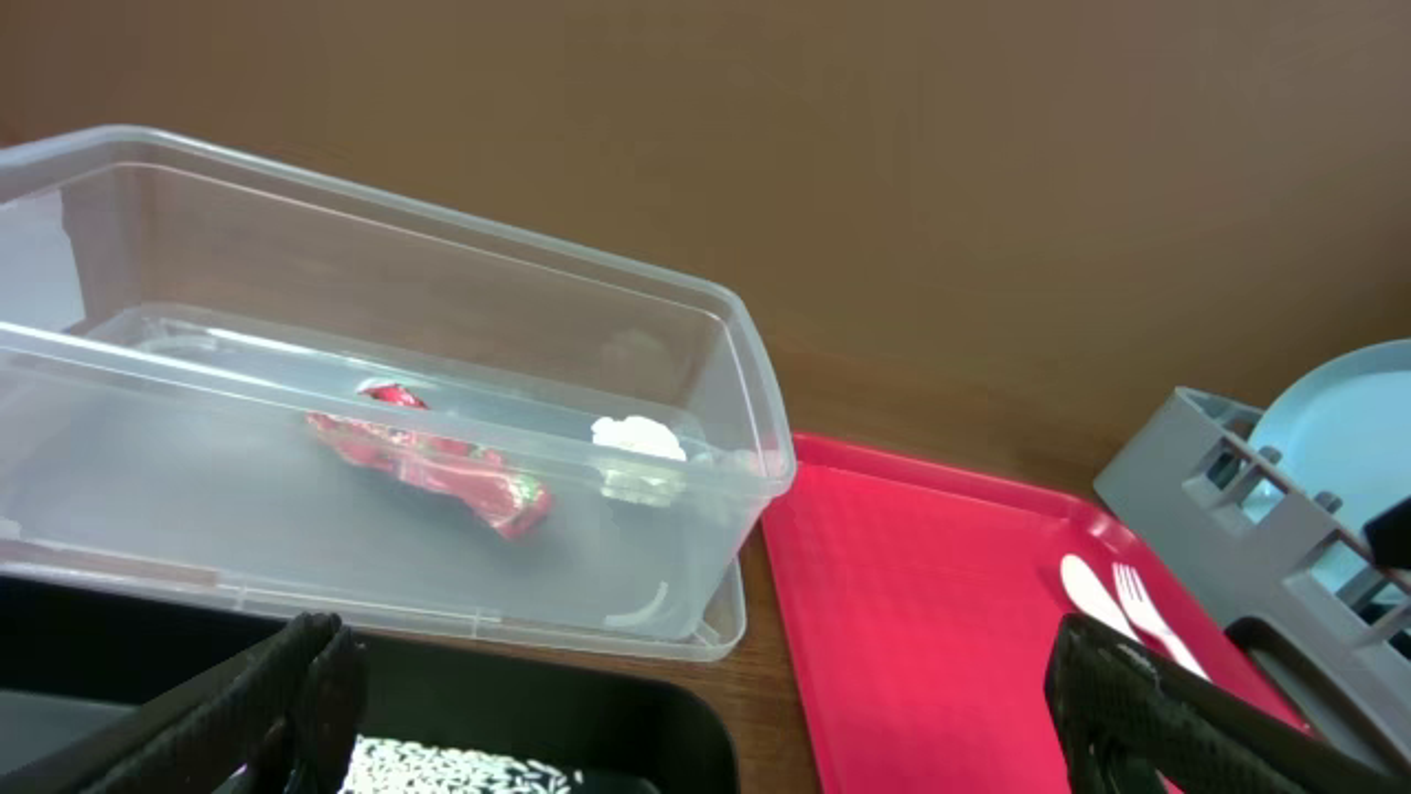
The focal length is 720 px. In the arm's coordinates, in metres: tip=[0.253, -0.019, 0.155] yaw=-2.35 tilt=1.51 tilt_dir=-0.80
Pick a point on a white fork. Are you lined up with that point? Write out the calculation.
White fork: at (1138, 607)
Spot straight below the gripper: below the image
Error right in the image ≈ 0.335 m
Error up in the image ≈ 0.252 m
Image right, in the arm's axes = (cos(yaw), sin(yaw)) = (cos(-2.35), sin(-2.35)) = (-0.703, -0.711)
Image up, in the arm's axes = (-sin(yaw), cos(yaw)) = (0.711, -0.703)
Move = error right × image right + error up × image up = 0.335 × (-0.703, -0.711) + 0.252 × (0.711, -0.703) = (-0.056, -0.415) m
Goal = tip + move = (0.253, -0.019) + (-0.056, -0.415) = (0.197, -0.434) m
Length of the move = √((-0.056)² + (-0.415)²) = 0.419 m
Lined up (within 0.02 m)? 0.419 ≥ 0.02, so no
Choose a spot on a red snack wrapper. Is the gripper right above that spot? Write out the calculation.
Red snack wrapper: at (437, 464)
Spot straight below the gripper: below the image
Error right in the image ≈ -0.065 m
Error up in the image ≈ 0.126 m
Image right, in the arm's axes = (cos(yaw), sin(yaw)) = (cos(-2.35), sin(-2.35)) = (-0.703, -0.711)
Image up, in the arm's axes = (-sin(yaw), cos(yaw)) = (0.711, -0.703)
Move = error right × image right + error up × image up = -0.065 × (-0.703, -0.711) + 0.126 × (0.711, -0.703) = (0.135, -0.042) m
Goal = tip + move = (0.253, -0.019) + (0.135, -0.042) = (0.388, -0.061) m
Length of the move = √(0.135² + (-0.042)²) = 0.141 m
Lined up (within 0.02 m)? 0.141 ≥ 0.02, so no
